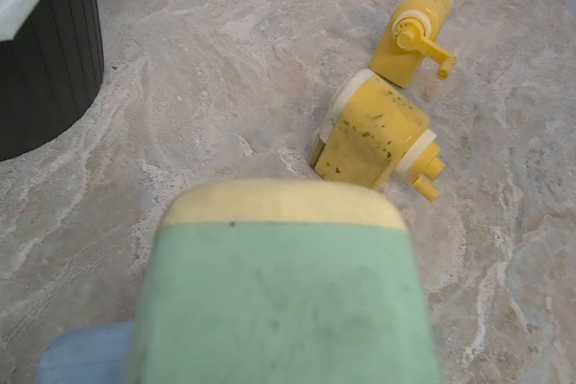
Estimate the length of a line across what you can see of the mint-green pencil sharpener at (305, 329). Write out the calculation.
True size ≈ 5.2 cm
Opposite edges: (135, 329), (430, 329)
Apparent size = 430 − 135 = 295 px
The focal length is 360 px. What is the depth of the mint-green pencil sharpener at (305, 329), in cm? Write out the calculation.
Distance from the camera = focal length × true size ÷ apparent size = 360 × 5.2 ÷ 295 = 6.3 cm
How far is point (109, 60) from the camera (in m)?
0.334
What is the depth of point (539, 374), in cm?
25.2
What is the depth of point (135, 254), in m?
0.241
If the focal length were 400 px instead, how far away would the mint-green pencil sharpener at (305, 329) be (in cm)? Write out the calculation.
Distance from the camera = focal length × true size ÷ apparent size = 400 × 5.2 ÷ 295 = 7.1 cm
